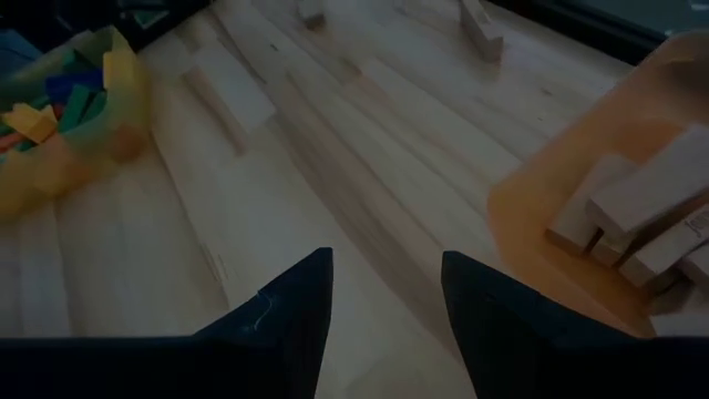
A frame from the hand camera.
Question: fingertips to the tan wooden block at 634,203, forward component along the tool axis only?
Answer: 8.8 cm

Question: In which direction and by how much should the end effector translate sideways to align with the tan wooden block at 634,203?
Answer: 14.1 cm right

